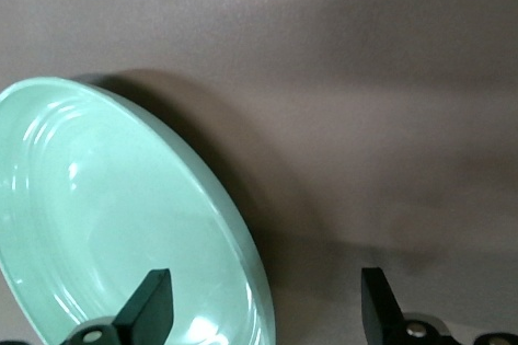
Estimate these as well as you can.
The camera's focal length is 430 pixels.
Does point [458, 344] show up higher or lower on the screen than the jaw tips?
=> lower
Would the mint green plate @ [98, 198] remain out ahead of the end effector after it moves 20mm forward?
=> yes
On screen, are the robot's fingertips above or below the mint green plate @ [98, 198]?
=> below
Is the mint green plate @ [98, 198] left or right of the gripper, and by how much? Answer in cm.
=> 9 to the left
